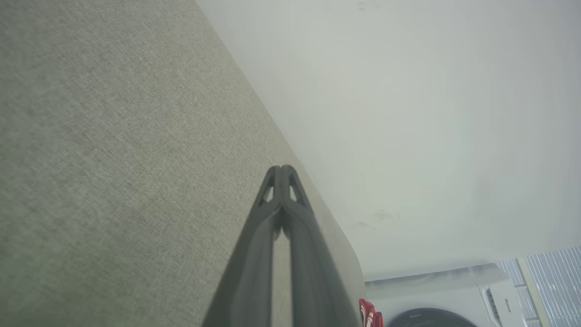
- From this vantage point, how far off is pixel [509, 151]? A rough figure will do.
- about 67 cm
- From the camera, how far is pixel [161, 49]? A rough figure will do.
- about 22 cm
- So how far away from us is pixel [49, 52] in this picture? A rough figure will do.
- about 13 cm
- how far away is pixel [131, 214] from the camera in this shot
A rough figure will do.
- about 15 cm
- Any idea how far pixel [49, 52] is from pixel [353, 207]? A rough figure will do.
- about 89 cm
